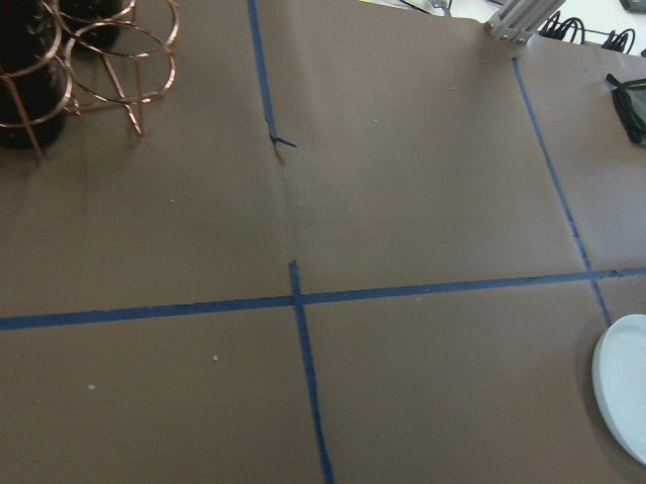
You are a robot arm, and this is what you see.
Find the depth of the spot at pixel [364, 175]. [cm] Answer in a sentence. The distance between the camera and the spot at pixel [364, 175] comes out to 53.2 centimeters.
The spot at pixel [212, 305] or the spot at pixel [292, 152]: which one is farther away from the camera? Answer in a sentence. Between the spot at pixel [212, 305] and the spot at pixel [292, 152], the object deeper in the scene is the spot at pixel [292, 152].
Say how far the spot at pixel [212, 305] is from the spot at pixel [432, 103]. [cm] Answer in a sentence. Measured in 3D, the distance from the spot at pixel [212, 305] to the spot at pixel [432, 103] is 39.0 centimeters.
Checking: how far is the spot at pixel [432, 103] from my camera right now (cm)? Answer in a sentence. The range from the camera to the spot at pixel [432, 103] is 61.3 centimeters.
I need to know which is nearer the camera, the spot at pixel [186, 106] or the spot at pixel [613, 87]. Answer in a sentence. Looking at the spot at pixel [186, 106] and the spot at pixel [613, 87], what sits nearer the lens is the spot at pixel [186, 106].
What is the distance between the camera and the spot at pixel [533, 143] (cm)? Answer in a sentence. From the lens, the spot at pixel [533, 143] is about 65.6 centimeters away.
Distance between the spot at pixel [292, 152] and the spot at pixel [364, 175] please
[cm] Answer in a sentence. A straight line from the spot at pixel [292, 152] to the spot at pixel [364, 175] would be 8.7 centimeters long.
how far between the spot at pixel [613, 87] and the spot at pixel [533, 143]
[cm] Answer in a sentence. A straight line from the spot at pixel [613, 87] to the spot at pixel [533, 143] would be 25.7 centimeters long.
